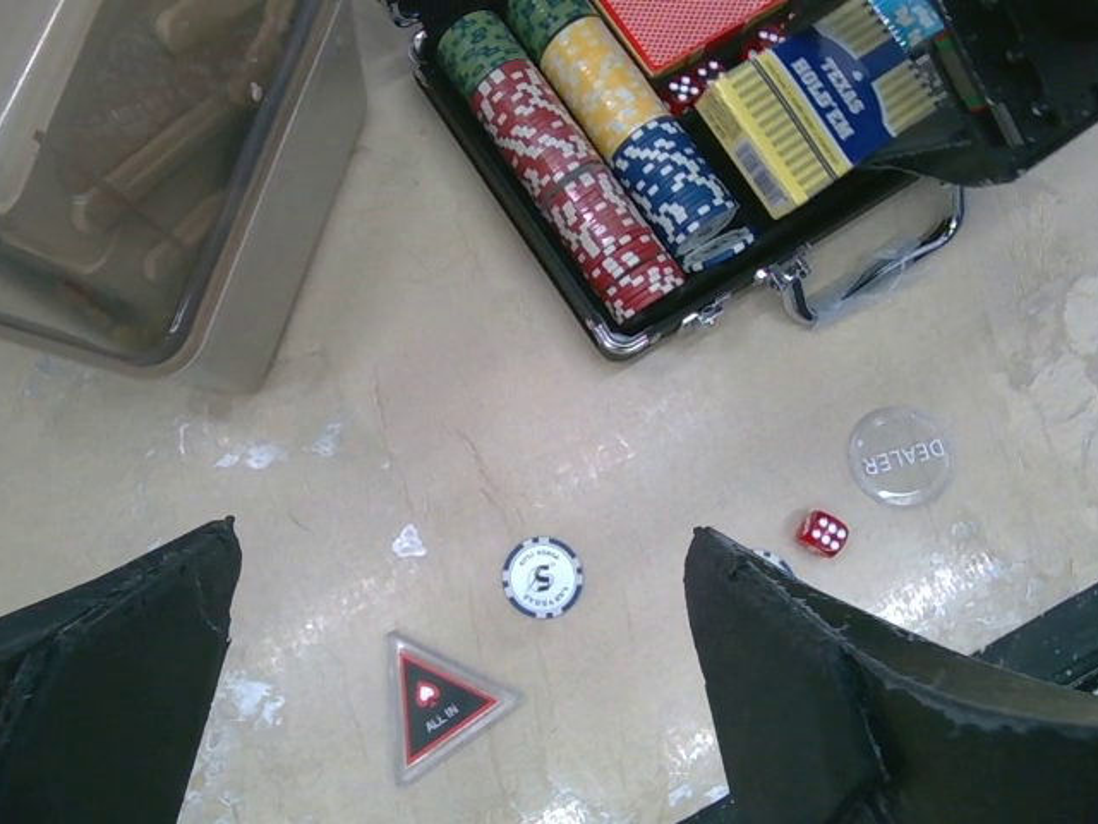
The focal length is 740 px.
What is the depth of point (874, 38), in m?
0.330
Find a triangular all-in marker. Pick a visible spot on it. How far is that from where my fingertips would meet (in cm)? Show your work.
Where the fingertips would meet: pixel (462, 540), depth ~ 14.8 cm
Triangular all-in marker: pixel (452, 702), depth ~ 35.6 cm
Ahead = object depth - fingertip depth = 35.6 - 14.8 = 20.8 cm
Right of the fingertips ~ -1.6 cm
Down from the fingertips ~ 11.3 cm
Total distance = sqrt(ahead**2 + right**2 + down**2) = sqrt(20.8**2 + (-1.6)**2 + 11.3**2) = 23.7 cm
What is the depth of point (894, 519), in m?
0.369
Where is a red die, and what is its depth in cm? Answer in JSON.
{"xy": [820, 533], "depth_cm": 35.7}
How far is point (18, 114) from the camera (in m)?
0.200
